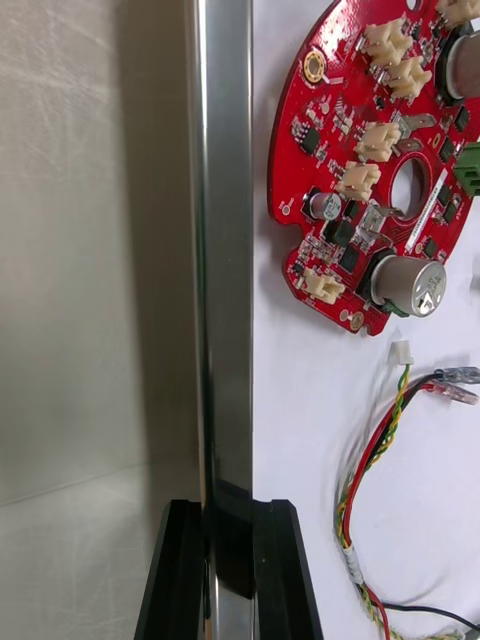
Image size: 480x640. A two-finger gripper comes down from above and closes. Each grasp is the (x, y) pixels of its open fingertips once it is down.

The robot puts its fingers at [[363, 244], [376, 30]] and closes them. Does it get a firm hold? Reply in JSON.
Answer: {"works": false, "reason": "slips"}

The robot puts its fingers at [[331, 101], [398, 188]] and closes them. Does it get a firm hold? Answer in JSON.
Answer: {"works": true}

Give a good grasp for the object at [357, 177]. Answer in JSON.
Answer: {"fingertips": [[345, 119], [384, 188]]}

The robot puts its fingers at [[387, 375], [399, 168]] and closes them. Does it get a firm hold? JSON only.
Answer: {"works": true}

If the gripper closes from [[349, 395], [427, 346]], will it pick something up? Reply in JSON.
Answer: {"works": false, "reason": "misses"}

